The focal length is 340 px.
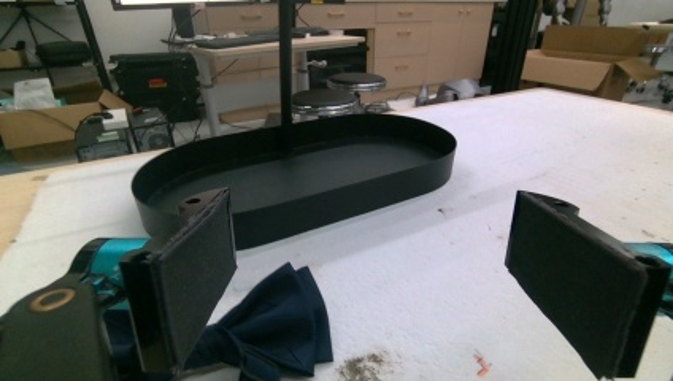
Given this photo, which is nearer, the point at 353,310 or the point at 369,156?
the point at 353,310

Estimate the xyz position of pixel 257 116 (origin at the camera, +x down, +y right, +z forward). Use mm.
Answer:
(-545, -577, 2575)

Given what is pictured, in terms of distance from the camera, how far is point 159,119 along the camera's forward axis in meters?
1.571

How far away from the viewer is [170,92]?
102.07 inches

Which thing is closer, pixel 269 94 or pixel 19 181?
pixel 19 181

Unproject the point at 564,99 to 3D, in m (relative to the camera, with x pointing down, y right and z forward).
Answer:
(-0.171, 0.435, 0.647)

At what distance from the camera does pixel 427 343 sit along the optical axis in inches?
6.64

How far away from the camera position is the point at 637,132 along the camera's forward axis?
470 millimetres

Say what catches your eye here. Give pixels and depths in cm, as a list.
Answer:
- dark blue cloth (265, 329): 15.9 cm

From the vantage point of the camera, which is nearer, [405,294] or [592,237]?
[592,237]

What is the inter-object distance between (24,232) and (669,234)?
0.476 m

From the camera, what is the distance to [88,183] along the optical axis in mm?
327

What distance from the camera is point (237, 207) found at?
28.1cm

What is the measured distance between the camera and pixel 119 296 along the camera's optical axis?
0.230 ft

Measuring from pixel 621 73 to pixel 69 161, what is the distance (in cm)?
312.0

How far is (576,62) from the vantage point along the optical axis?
1763 millimetres

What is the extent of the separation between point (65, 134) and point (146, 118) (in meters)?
0.806

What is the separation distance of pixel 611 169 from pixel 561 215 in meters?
0.362
